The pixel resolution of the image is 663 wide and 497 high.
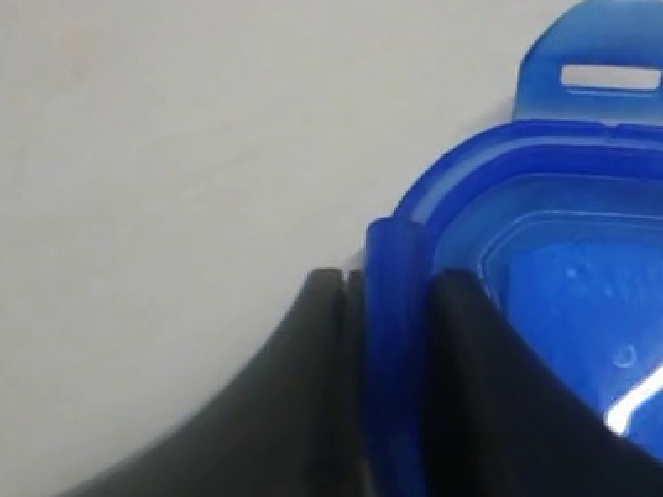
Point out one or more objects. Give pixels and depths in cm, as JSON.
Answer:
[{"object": "blue lid", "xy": [660, 350], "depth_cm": 13.7}]

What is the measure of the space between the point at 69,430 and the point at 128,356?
0.042ft

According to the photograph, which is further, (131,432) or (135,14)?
(135,14)

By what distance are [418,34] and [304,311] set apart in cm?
7.2

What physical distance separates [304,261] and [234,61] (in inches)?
1.63

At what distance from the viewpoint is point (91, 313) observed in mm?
135

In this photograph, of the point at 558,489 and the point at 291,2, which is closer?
the point at 558,489

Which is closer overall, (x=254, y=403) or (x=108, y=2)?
(x=254, y=403)

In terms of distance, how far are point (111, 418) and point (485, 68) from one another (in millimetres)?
90

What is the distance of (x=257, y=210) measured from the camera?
0.469 feet

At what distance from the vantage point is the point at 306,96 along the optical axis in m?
0.15

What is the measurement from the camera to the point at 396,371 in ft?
0.40

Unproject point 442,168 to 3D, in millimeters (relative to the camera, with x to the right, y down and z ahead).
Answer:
(20, -14, 147)

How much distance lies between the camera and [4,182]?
14.2 cm

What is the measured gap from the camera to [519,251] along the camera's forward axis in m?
0.14

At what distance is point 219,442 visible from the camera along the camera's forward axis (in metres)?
0.08

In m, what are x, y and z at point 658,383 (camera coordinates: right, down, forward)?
(0.054, 0.022, 0.136)

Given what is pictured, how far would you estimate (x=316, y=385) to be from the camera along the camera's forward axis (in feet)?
0.29
